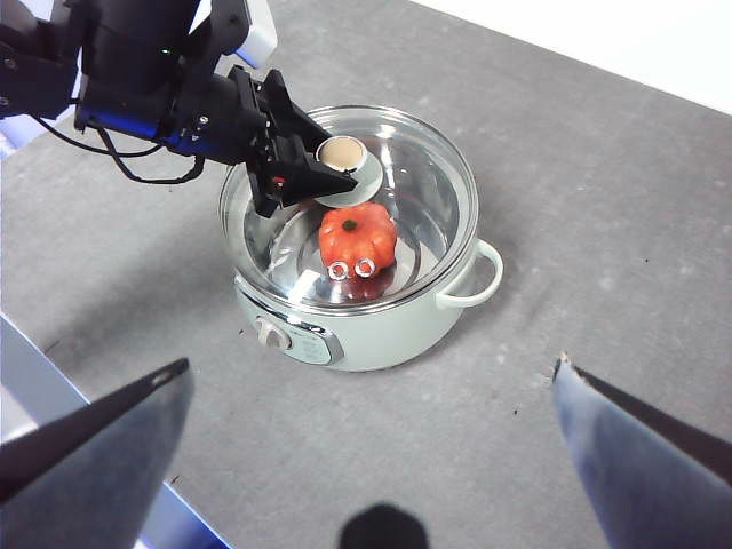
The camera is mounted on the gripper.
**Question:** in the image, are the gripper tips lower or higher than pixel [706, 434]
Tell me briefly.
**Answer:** In the image, the gripper tips appear higher than pixel [706, 434].

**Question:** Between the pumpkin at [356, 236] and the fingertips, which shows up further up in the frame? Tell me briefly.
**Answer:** The pumpkin at [356, 236] is further up in the frame.

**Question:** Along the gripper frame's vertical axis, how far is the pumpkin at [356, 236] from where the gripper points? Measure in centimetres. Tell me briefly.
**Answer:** It's 7.3 centimetres down.

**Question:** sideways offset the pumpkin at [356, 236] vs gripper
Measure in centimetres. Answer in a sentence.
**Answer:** The arm's lateral step to align the jaws with the pumpkin at [356, 236] is 1.7 centimetres left.

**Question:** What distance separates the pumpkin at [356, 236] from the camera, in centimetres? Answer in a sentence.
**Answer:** The photo places the pumpkin at [356, 236] at a depth of 49.3 centimetres.

